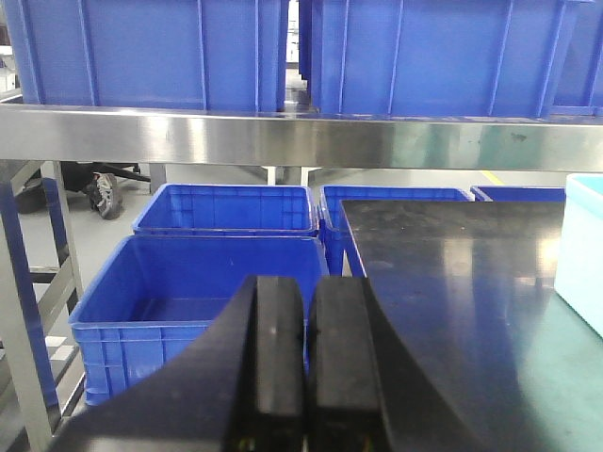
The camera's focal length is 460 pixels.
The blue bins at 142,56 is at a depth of 56 cm.
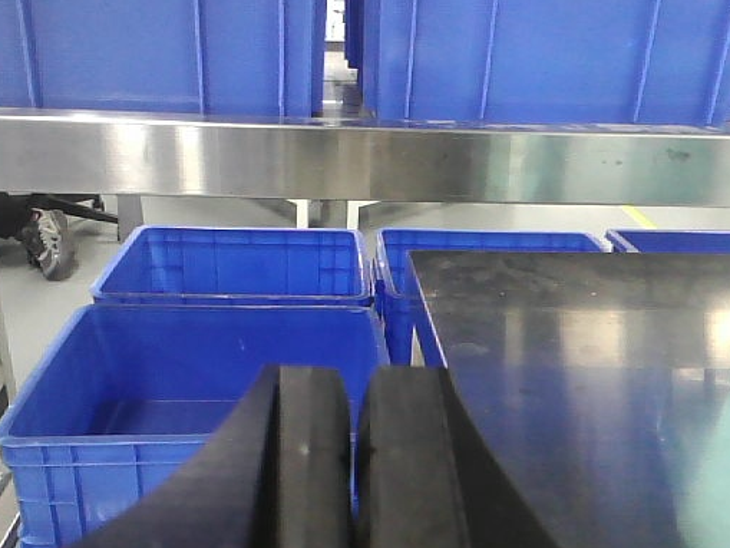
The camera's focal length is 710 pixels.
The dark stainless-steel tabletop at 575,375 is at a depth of 42 cm.
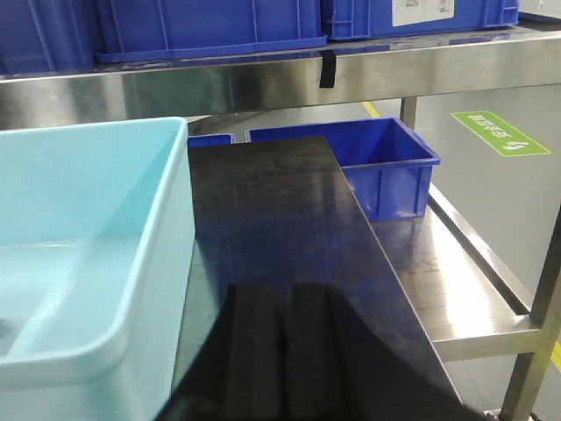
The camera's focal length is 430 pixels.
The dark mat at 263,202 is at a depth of 44 cm.
